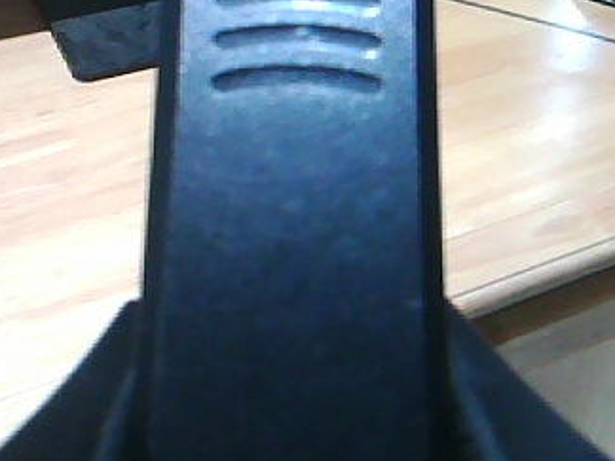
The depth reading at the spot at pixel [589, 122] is 67.2 centimetres.
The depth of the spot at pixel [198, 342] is 9.6 centimetres.
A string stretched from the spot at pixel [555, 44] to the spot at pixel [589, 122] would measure 10.9 centimetres.
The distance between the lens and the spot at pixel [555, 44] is 75.3 centimetres.
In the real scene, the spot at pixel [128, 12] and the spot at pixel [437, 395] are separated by 71.4 centimetres, point to point.
